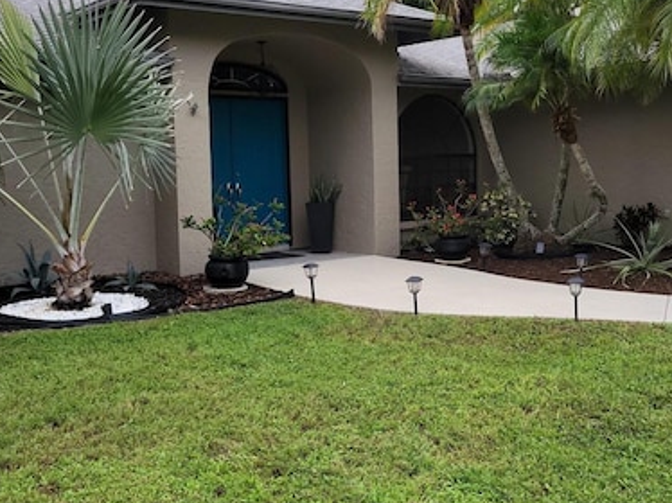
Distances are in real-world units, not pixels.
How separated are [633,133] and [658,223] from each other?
6.80 feet

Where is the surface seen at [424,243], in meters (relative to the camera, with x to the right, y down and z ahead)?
(1.34, -0.12, 11.51)

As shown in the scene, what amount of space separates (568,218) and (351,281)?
5.39 metres

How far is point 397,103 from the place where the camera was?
12866 millimetres

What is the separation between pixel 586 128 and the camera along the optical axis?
42.4ft

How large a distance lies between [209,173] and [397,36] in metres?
3.85

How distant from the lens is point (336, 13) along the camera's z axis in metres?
10.3

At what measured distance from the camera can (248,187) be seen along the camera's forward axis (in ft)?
40.2

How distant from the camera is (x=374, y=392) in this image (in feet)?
17.8

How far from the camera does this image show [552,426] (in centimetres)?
470

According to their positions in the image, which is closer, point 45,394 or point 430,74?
point 45,394

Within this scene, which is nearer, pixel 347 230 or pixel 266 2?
pixel 266 2

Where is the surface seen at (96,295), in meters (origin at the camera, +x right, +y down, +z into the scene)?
(-2.69, 0.49, 8.77)

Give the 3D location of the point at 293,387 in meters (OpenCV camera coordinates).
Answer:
(-0.30, 0.98, 5.61)

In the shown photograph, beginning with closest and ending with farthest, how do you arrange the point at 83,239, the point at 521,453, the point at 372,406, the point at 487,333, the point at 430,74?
the point at 521,453
the point at 372,406
the point at 487,333
the point at 83,239
the point at 430,74

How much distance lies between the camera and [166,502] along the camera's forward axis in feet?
12.6

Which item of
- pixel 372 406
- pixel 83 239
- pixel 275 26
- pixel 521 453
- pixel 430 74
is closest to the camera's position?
pixel 521 453

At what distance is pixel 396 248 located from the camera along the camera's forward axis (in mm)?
11822

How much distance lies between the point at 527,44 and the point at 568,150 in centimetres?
198

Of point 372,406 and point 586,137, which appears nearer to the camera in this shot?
point 372,406

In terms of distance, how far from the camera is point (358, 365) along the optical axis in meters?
6.09

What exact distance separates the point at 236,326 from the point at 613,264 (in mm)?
5072

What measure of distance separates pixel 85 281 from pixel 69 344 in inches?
54.2
